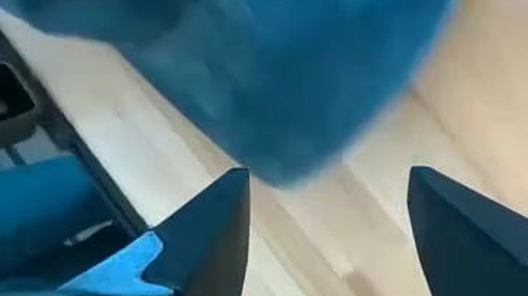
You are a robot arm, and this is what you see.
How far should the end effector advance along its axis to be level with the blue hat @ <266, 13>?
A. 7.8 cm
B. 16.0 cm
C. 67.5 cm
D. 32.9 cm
A. 7.8 cm
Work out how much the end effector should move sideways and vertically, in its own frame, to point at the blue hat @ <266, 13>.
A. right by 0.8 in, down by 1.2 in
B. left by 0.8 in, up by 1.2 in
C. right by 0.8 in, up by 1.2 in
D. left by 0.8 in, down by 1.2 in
B. left by 0.8 in, up by 1.2 in
